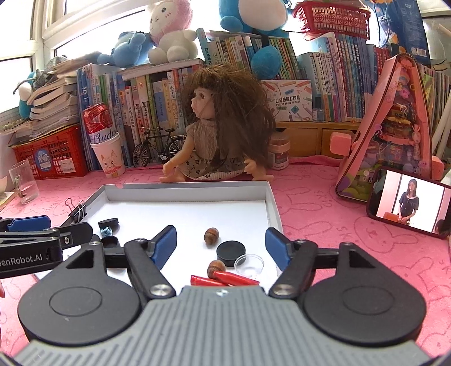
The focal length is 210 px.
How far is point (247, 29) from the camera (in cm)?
42.4
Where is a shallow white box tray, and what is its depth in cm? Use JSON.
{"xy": [241, 210], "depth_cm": 30.9}
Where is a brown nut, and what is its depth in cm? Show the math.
Location: (216, 266)
Edge pixels: (207, 274), (223, 262)
Size in pixels = √((223 - 207)² + (274 - 262)²) = 20 px
Real size ≈ 2.0 cm
Distance = focal length · real size / size in pixels = 210 · 2.0 / 20 = 21.0 cm
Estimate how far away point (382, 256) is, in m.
0.191
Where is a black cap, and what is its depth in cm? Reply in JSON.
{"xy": [229, 250], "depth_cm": 22.6}
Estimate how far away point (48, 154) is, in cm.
48.7
